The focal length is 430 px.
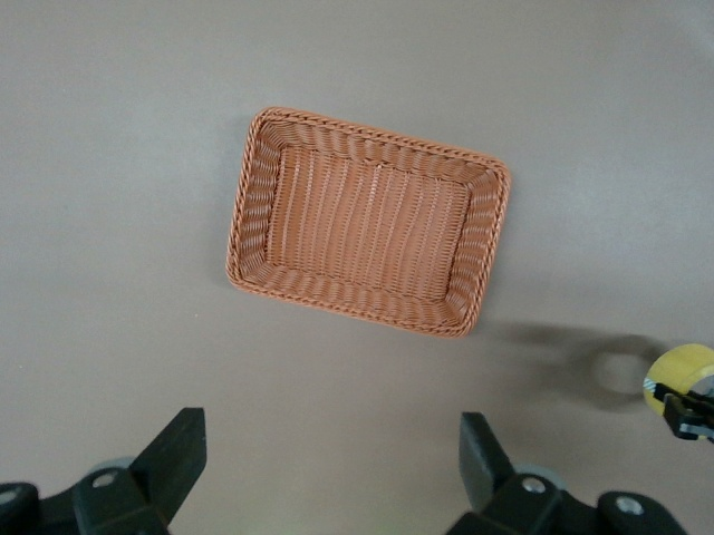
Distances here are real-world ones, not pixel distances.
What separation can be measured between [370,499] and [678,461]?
482mm

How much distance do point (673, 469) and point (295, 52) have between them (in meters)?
0.843

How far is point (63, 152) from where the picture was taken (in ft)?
2.033

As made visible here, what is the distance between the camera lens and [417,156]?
0.565 metres

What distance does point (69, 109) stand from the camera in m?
0.611

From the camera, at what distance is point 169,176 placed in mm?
621

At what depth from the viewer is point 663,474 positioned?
2.193 feet

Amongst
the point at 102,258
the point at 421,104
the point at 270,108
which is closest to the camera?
the point at 270,108

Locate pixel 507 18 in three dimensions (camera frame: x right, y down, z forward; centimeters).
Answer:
(19.8, -34.4, 58.0)

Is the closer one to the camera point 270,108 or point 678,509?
point 270,108

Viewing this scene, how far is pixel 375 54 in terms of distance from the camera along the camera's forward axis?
0.591m

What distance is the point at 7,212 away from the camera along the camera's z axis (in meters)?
0.634

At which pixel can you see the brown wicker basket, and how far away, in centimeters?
[252, 212], 58.4 centimeters

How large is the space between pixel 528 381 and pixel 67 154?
0.758 meters

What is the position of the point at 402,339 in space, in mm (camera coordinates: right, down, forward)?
(62, 100, 647)

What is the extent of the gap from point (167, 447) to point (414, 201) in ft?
1.739

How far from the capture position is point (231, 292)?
643mm

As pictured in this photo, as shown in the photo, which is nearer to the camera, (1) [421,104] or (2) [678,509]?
(1) [421,104]

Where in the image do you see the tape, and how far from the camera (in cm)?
(679, 373), 49.4 cm
